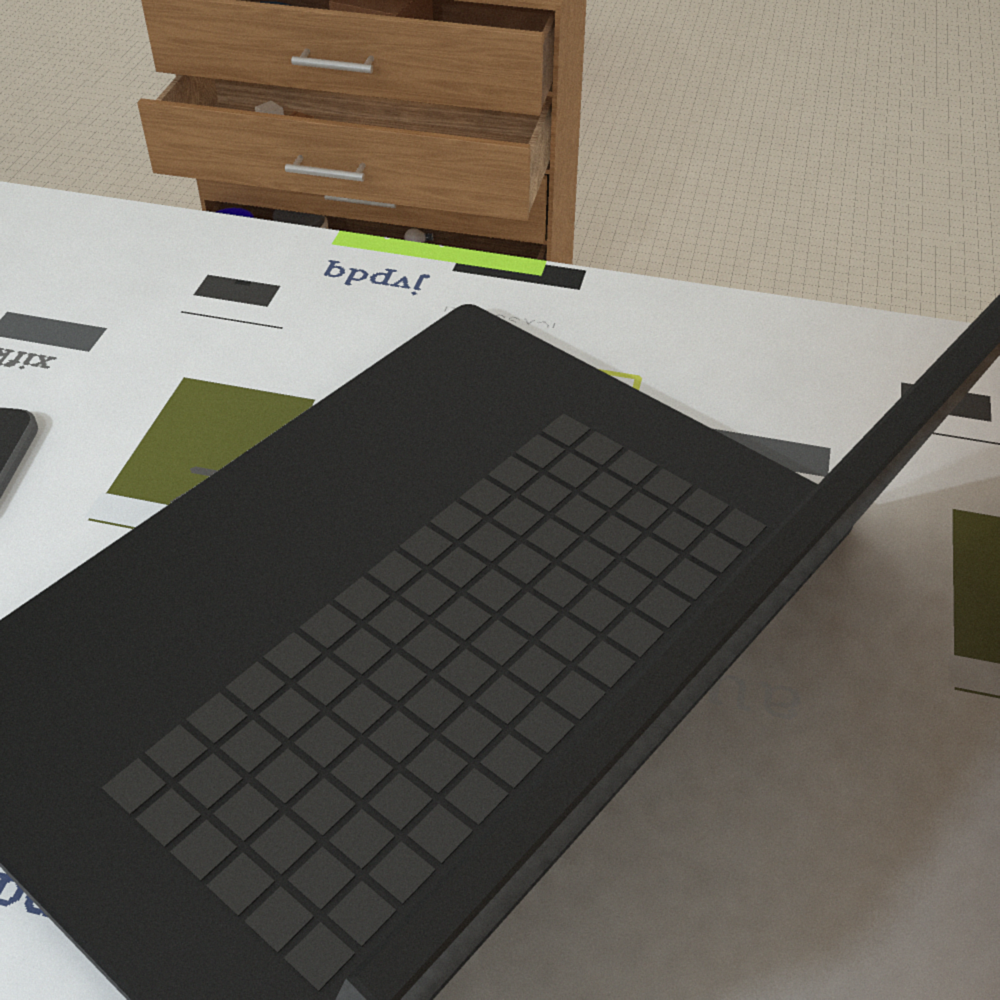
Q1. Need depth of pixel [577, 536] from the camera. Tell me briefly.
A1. Pixel [577, 536] has a depth from the camera of 51.7cm.

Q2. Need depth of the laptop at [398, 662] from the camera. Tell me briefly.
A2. The laptop at [398, 662] has a depth from the camera of 47.1cm.

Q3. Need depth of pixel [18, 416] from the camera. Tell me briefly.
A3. Pixel [18, 416] has a depth from the camera of 57.7cm.

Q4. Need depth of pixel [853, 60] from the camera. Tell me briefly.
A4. Pixel [853, 60] has a depth from the camera of 282.3cm.

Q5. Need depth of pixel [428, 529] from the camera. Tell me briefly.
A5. Pixel [428, 529] has a depth from the camera of 52.0cm.

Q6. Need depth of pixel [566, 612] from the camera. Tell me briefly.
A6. Pixel [566, 612] has a depth from the camera of 48.9cm.

